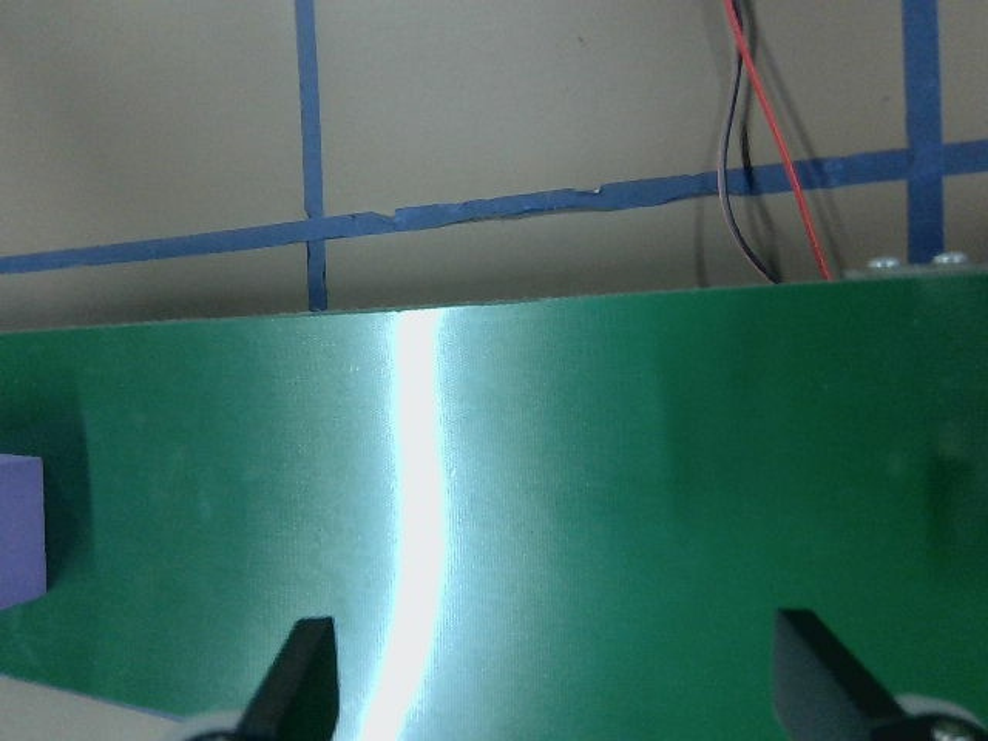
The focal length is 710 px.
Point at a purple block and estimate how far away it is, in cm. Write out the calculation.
Pixel: (19, 530)
Edge pixels: (23, 456), (23, 602)
Size in the image = 602 - 456 = 146 px
Physical size: about 6.1 cm
Depth = focal length * physical size / size in the image = 710 * 6.1 / 146 = 29.7 cm
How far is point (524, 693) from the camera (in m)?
0.21
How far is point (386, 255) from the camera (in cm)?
30.5
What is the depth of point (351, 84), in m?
0.31
